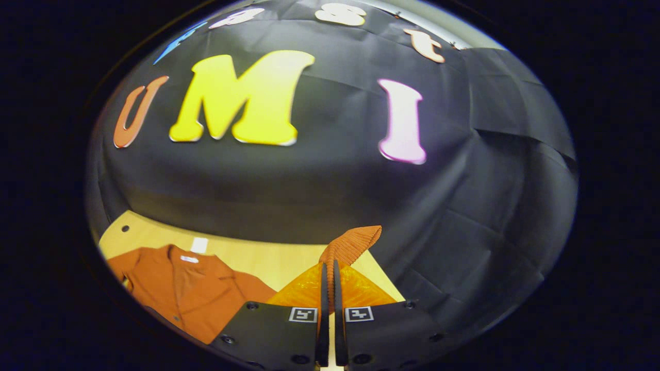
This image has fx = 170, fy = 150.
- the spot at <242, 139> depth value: 328 millimetres
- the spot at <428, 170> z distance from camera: 499 millimetres
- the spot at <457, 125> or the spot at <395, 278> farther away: The spot at <395, 278>
